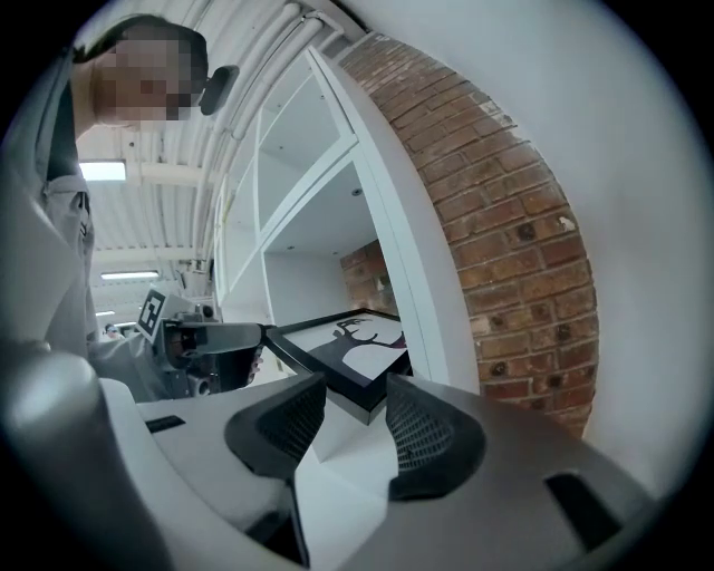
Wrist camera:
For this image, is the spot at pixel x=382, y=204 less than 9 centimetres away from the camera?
Nope
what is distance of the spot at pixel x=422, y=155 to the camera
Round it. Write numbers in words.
Thirty-nine centimetres
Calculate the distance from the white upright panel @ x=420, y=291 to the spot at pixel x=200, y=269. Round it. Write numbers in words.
Three hundred seventy-four centimetres
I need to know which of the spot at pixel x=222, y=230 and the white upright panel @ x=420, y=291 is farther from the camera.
The spot at pixel x=222, y=230
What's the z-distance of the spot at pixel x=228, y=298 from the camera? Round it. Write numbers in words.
Sixty-two centimetres
